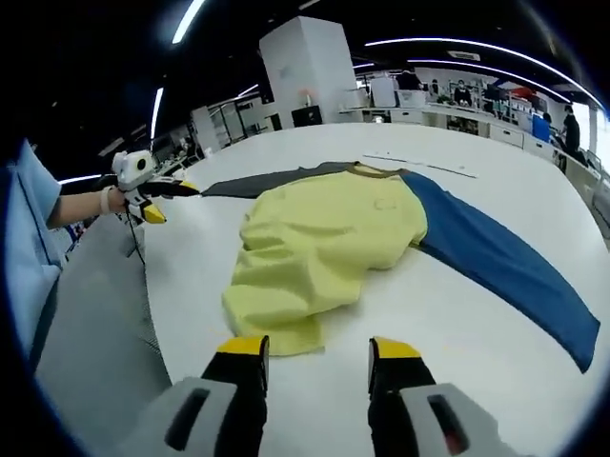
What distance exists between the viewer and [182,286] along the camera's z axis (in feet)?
0.78

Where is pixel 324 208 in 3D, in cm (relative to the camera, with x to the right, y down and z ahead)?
(1.4, -5.0, 28.8)

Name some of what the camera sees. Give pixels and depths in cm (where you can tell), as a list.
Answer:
- white pillar (310, 67)
- dark grey sleeve (257, 178): 51.3 cm
- thin pale strip (419, 164): 38.7 cm
- blue sleeve (505, 271)

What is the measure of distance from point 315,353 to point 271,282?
0.08m

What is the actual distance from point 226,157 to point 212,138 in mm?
4983

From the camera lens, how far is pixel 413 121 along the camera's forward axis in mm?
1734

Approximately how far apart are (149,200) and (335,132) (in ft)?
2.73

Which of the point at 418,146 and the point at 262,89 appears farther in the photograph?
the point at 262,89

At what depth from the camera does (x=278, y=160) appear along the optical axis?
2.047 ft

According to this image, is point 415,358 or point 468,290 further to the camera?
point 468,290

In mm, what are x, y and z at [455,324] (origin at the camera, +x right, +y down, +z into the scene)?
(118, 69, 129)

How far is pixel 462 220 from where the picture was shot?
0.692 ft

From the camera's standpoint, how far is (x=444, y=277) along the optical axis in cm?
16.8

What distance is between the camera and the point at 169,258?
0.996 feet

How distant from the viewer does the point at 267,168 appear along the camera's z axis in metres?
0.57

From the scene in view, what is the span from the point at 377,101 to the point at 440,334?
2582 millimetres

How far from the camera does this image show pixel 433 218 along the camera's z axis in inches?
9.03

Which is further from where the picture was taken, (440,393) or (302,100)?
(302,100)
